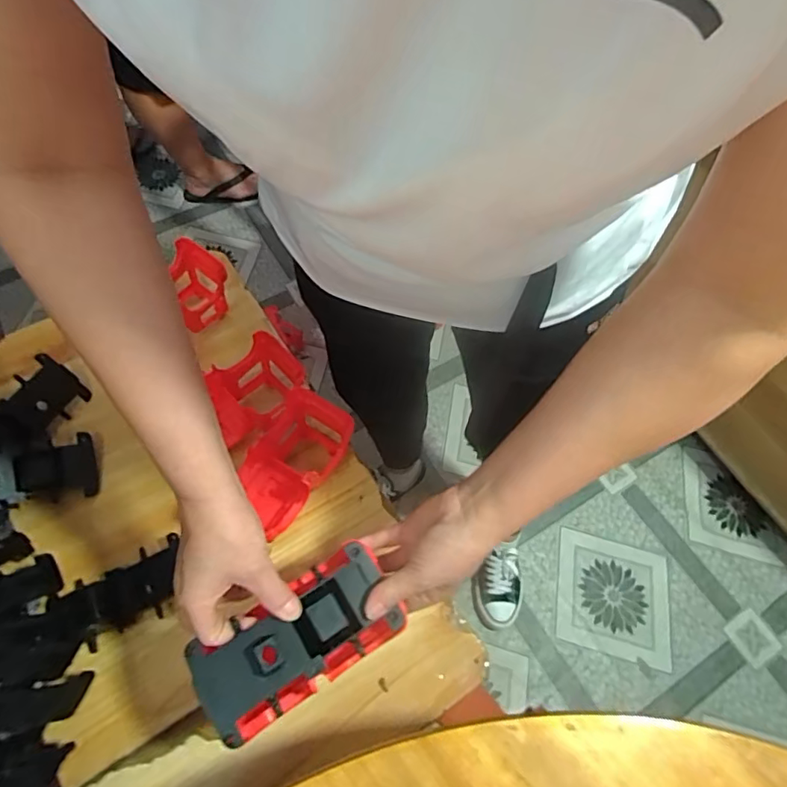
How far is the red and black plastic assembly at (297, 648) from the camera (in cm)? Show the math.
Endpoints: (195, 692), (382, 575)
Actual span ≈ 16.6 cm
Apparent span = √((382 - 195)² + (692 - 575)²) = 221 px
Focal length ≈ 520 px
Depth = focal length · actual span / apparent span = 520 · 16.6 / 221 = 39.1 cm
